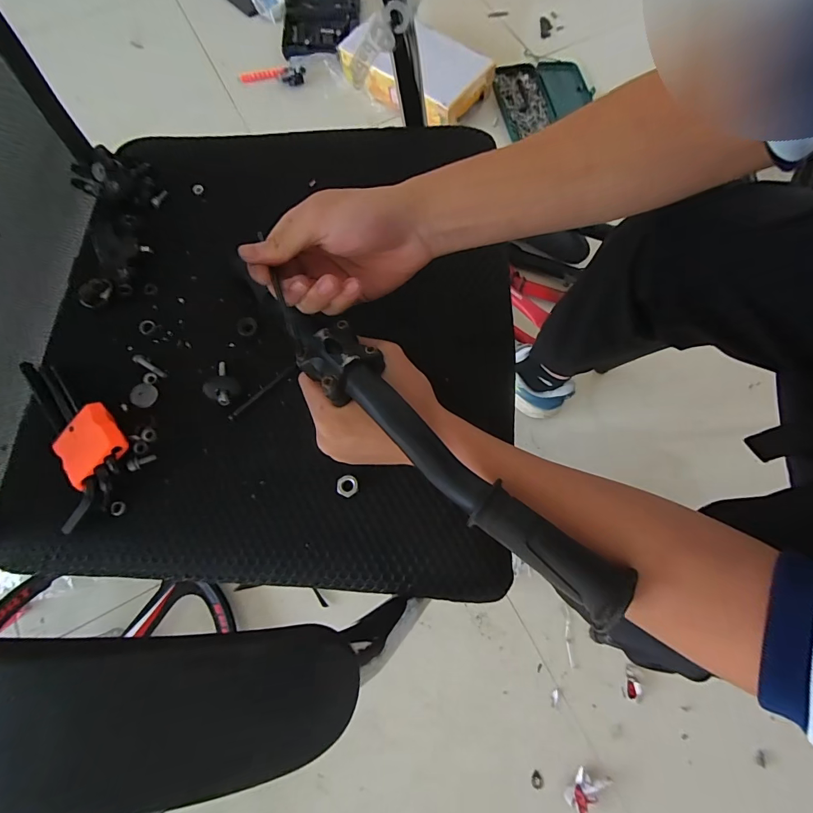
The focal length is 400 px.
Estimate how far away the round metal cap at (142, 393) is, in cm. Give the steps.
Edges: (129, 395), (158, 395)
Physical size ≈ 2.6 cm
Apparent size = 158 - 129 = 29 px
Depth = focal length × physical size / apparent size = 400 × 2.6 / 29 = 35.9 cm
